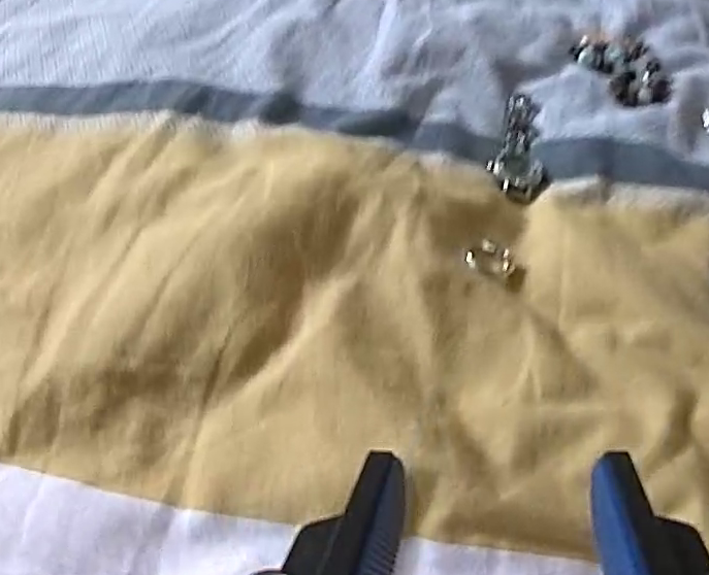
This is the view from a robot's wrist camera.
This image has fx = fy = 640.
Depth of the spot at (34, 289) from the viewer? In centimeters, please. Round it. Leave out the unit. 25
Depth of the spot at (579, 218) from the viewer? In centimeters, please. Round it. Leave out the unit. 26
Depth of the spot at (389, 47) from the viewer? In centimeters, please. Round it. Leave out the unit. 33
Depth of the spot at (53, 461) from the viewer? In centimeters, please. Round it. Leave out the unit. 21
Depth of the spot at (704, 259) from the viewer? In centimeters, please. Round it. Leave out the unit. 24
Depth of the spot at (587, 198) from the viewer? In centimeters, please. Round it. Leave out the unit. 27
